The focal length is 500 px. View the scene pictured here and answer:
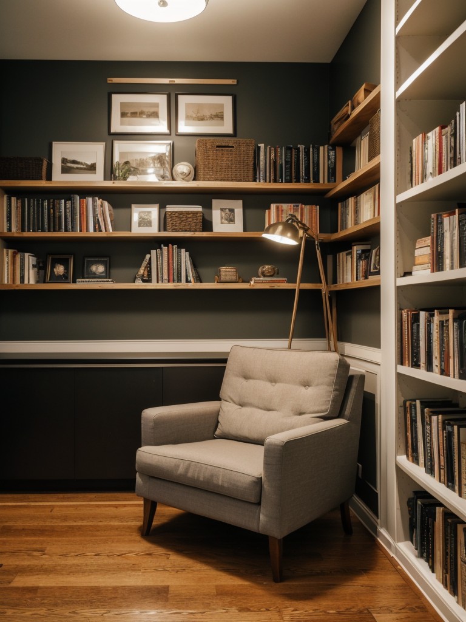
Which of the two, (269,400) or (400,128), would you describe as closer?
(400,128)

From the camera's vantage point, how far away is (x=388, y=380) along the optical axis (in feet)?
7.44

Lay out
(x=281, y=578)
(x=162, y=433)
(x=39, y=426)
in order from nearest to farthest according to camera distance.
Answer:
(x=281, y=578), (x=162, y=433), (x=39, y=426)

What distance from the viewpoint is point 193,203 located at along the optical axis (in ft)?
11.7

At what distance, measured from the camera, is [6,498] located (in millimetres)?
3037

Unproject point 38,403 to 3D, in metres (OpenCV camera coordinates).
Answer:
(-1.20, 0.57, 3.10)

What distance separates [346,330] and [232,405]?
1.00 m

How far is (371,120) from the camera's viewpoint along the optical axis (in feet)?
8.50

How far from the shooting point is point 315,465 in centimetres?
217

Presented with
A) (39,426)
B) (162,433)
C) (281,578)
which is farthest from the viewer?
(39,426)

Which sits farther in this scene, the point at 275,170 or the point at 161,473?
the point at 275,170

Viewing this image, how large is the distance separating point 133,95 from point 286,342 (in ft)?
6.76

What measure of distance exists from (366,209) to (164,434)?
1592 millimetres

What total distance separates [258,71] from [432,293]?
230cm

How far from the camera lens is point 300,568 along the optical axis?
7.12 ft

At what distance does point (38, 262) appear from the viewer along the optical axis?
11.5 feet

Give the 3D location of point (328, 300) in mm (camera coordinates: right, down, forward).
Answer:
(610, -64, 3203)

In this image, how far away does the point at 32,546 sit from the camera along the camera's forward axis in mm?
2381

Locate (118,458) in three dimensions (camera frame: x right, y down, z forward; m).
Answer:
(-0.71, 0.91, 3.09)

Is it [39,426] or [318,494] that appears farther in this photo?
[39,426]

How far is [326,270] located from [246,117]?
124 cm

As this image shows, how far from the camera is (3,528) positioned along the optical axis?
2588 mm

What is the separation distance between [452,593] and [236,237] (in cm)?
230
